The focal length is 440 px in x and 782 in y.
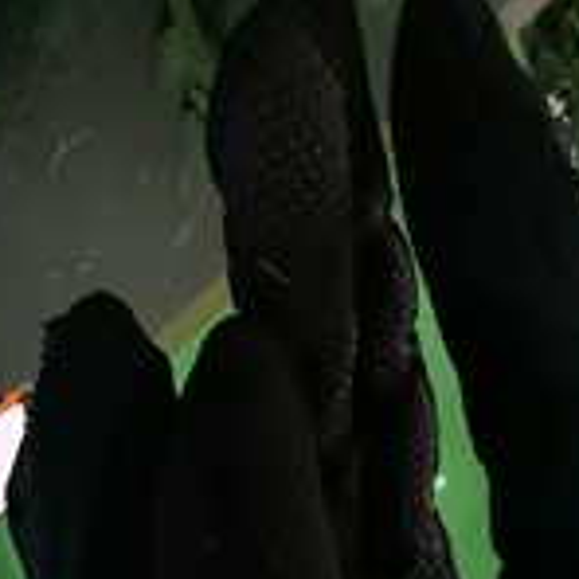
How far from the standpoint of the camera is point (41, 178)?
0.344 feet

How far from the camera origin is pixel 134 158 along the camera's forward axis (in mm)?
127

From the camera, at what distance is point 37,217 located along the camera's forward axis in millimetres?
114

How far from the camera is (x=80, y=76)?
0.091 meters

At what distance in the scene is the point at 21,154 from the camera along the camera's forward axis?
0.310ft

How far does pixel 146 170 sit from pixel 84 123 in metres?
0.035

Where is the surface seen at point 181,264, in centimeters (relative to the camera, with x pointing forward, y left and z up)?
(22.6, 5.6, 0.7)

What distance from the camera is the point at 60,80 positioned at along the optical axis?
0.291ft

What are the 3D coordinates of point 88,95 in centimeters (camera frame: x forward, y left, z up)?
(9.7, 4.5, 2.4)

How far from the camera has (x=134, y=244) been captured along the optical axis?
0.168 metres

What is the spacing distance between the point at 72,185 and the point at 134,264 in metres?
0.066

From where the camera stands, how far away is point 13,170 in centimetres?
9.7

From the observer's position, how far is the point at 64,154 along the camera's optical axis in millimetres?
104

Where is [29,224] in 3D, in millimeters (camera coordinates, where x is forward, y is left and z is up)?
(114, 70, 10)
